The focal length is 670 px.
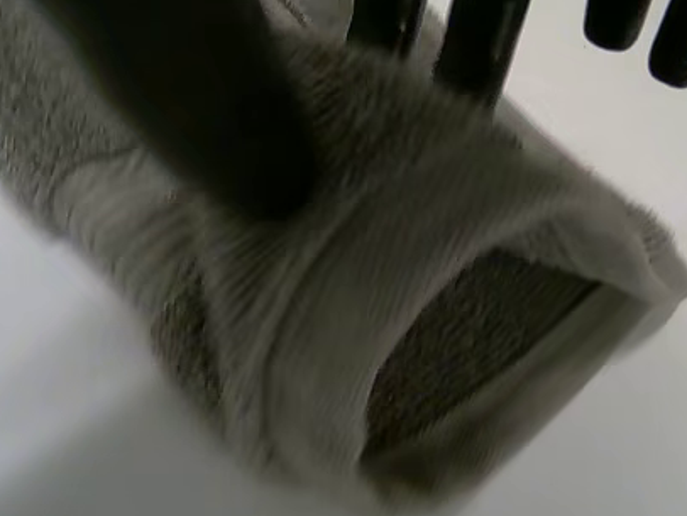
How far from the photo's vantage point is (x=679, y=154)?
1.207 ft

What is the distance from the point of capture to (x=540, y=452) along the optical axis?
0.281m

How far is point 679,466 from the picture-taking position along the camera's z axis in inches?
11.44

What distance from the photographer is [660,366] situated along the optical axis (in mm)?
310

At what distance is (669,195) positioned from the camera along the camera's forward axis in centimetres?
35.2
